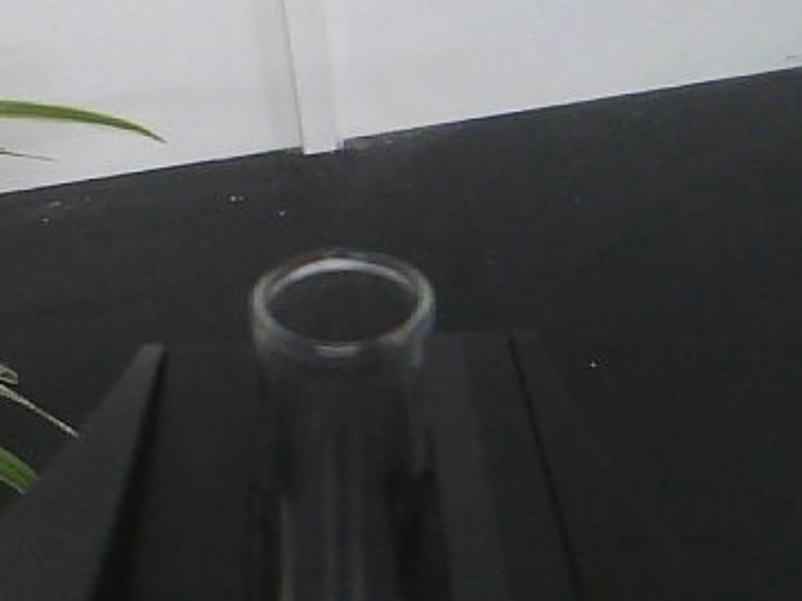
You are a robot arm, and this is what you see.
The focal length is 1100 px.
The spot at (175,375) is 0.33 meters above the tabletop.
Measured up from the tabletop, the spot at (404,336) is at 0.34 meters.
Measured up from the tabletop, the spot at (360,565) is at 0.32 meters.
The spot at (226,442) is 0.33 meters above the tabletop.
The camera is 0.40 meters above the tabletop.
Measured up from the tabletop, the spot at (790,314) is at 0.00 meters.
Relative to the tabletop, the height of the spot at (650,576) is 0.33 meters.
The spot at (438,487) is 0.33 meters above the tabletop.
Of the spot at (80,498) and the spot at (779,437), the spot at (779,437) is lower.
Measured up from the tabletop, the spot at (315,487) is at 0.33 meters.
